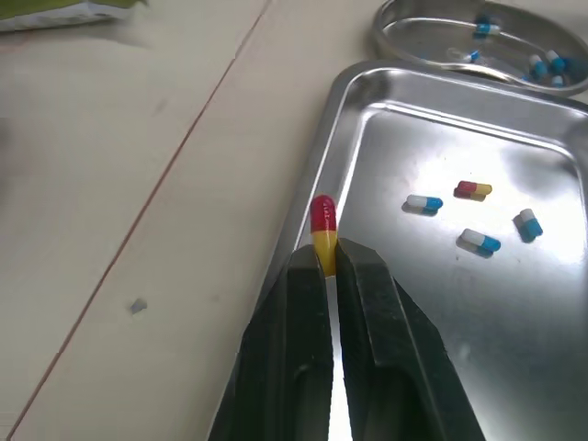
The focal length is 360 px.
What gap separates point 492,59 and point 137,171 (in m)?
0.304

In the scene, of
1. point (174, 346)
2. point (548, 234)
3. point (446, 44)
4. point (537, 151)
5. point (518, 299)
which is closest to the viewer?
point (174, 346)

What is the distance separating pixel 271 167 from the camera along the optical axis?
0.770ft

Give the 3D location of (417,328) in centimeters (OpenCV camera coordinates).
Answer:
(2.2, 1.9, 6.5)

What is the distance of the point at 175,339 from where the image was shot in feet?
0.579

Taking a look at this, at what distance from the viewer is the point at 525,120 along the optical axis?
0.261 meters

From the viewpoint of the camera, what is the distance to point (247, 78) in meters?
0.283

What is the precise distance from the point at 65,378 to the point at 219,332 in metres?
0.073

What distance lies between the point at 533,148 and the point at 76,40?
0.372 metres

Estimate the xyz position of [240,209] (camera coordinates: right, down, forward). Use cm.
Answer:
(-3.4, -0.8, 21.7)

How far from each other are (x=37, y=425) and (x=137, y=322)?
5.7 centimetres

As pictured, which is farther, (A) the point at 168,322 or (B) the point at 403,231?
(B) the point at 403,231

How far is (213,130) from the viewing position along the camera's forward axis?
25.2cm

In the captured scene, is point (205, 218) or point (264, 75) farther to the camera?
point (264, 75)

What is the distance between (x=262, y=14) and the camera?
33.2 centimetres

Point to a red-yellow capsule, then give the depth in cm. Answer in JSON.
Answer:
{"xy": [322, 230], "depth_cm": 9.9}

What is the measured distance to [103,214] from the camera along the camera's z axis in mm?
213

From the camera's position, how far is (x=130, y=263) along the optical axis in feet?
0.648
